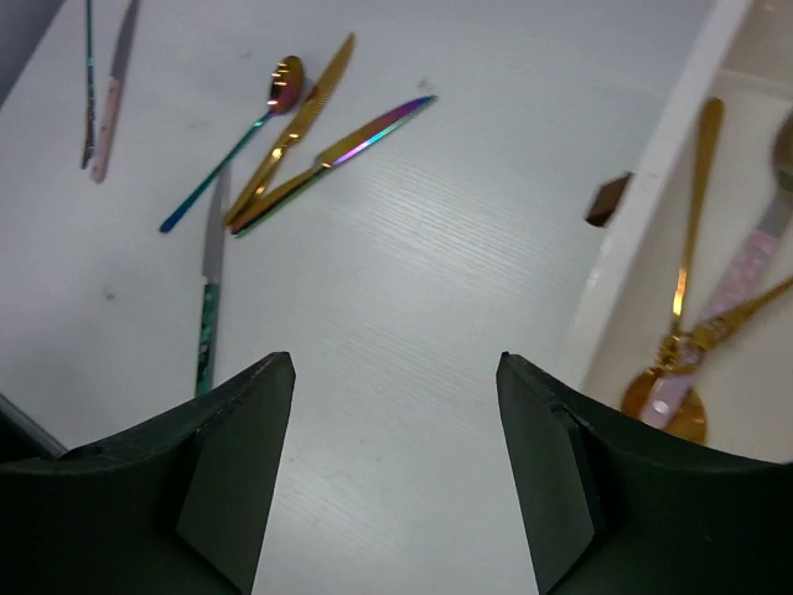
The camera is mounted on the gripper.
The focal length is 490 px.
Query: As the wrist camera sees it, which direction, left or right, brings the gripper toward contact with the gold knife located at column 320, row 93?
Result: left
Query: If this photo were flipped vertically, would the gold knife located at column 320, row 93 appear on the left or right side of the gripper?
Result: left
